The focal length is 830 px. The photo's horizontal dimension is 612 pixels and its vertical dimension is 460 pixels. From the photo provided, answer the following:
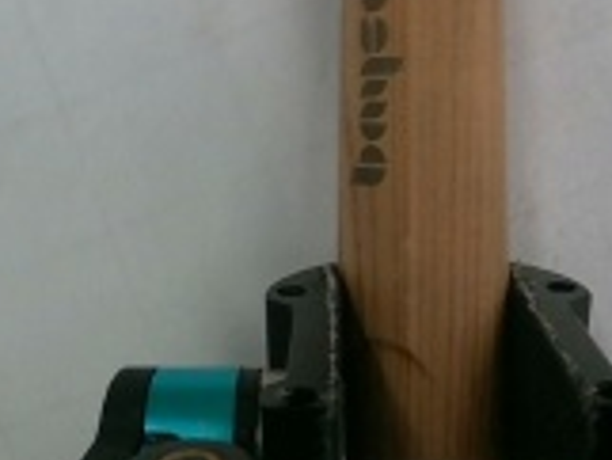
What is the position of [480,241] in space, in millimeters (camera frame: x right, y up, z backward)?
(18, -1, -86)

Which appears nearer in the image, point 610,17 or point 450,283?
point 450,283

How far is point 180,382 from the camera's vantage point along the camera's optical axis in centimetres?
7.5

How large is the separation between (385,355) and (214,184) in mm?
39

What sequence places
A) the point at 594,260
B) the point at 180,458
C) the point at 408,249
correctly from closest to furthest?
the point at 180,458 < the point at 408,249 < the point at 594,260

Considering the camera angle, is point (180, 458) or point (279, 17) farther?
point (279, 17)

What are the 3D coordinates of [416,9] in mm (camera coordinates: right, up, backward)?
(12, 23, -88)

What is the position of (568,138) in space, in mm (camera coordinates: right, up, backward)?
(35, 12, -110)

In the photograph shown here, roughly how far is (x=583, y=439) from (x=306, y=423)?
2.3cm

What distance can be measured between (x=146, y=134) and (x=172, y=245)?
0.016 m

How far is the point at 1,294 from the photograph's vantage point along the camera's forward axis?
112mm

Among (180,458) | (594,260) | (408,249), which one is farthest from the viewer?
(594,260)

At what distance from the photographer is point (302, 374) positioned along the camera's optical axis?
0.234 ft

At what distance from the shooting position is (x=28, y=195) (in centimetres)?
11.4

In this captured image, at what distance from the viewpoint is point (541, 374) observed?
75 millimetres

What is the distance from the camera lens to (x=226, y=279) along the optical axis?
0.110 metres

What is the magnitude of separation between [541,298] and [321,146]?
0.041 m

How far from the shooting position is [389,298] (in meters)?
0.085

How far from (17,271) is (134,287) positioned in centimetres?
1.6

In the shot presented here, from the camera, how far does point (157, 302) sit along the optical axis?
0.110 m

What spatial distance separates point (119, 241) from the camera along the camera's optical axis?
0.368 ft
